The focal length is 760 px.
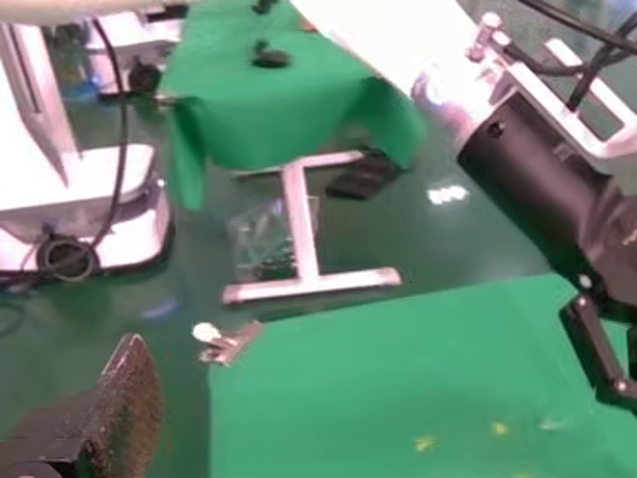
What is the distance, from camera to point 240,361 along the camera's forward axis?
717 millimetres

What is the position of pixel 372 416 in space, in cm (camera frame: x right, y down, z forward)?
(4.6, 15.3, 63.4)

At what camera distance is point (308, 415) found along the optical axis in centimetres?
64.3

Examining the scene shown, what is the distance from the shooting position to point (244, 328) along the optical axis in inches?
30.20

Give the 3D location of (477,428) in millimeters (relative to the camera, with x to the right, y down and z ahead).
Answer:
(133, 159, 612)

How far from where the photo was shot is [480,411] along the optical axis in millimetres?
628

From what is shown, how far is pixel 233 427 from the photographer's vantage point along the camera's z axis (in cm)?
63.6

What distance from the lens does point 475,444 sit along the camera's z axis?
596mm

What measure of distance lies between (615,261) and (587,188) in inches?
1.79

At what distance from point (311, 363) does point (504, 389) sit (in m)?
0.180

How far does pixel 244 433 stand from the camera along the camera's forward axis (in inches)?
24.76

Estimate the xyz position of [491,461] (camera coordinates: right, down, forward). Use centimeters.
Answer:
(13.7, 17.6, 57.7)

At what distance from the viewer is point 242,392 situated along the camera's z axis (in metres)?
0.675

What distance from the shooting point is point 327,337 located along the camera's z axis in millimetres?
740
